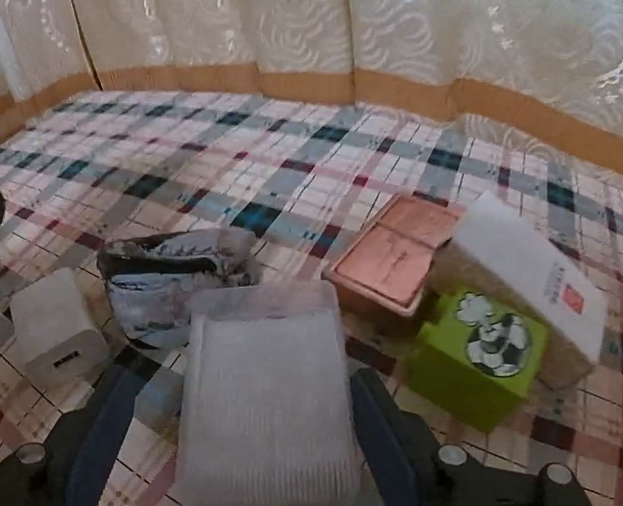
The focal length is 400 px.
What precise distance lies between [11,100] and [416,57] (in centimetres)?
59.6

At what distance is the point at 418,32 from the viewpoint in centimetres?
24.0

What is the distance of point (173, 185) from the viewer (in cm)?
23.7

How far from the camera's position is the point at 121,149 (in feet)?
0.917

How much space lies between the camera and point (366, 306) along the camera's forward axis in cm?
15.5

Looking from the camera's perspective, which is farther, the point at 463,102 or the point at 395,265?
the point at 463,102

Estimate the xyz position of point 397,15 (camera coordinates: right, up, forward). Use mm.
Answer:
(67, 164, 237)

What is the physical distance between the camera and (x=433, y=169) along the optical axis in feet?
0.796

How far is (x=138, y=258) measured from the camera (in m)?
0.142

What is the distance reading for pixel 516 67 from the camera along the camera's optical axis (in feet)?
0.815

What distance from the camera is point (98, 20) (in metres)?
0.330

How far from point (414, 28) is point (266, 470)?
0.273 metres

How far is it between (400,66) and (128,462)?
0.959 feet

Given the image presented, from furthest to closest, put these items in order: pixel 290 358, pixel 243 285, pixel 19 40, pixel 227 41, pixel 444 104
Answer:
pixel 19 40 → pixel 227 41 → pixel 444 104 → pixel 243 285 → pixel 290 358

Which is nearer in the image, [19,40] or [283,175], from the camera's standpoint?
[283,175]

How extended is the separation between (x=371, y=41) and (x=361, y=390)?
0.825 ft

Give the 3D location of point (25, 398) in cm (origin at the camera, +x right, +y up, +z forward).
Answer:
(-12.1, -6.3, 13.0)
